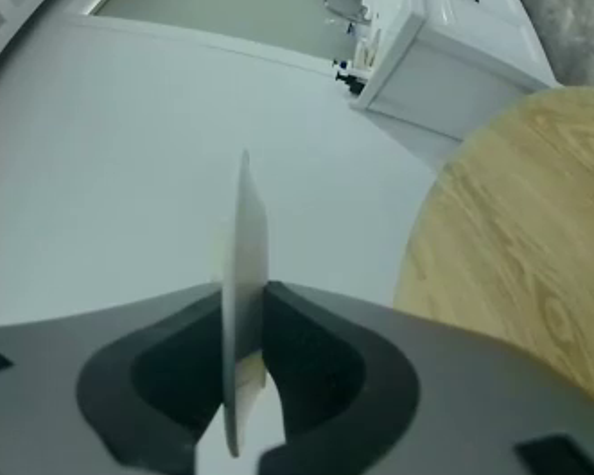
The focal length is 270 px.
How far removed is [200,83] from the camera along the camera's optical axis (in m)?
0.96

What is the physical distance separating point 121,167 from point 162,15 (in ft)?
3.54

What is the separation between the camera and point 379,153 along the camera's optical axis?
3.388 feet

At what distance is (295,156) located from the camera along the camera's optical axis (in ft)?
3.22

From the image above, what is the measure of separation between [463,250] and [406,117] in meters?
0.82

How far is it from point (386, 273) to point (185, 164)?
0.83 meters

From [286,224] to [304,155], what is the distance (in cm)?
27.4

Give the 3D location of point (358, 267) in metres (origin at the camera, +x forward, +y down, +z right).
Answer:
(0.977, 0.110, 0.212)

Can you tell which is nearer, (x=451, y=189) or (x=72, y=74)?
(x=451, y=189)

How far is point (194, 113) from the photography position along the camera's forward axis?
94.2 centimetres

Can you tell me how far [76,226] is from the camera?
0.84m

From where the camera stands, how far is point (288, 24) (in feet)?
3.97

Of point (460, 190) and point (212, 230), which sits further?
point (212, 230)

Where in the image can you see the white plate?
[248,237]

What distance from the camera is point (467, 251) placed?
42.1cm

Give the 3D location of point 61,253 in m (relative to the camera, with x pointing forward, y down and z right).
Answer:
(0.828, 0.120, -0.865)

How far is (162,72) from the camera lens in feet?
3.07

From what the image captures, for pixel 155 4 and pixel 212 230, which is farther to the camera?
pixel 155 4
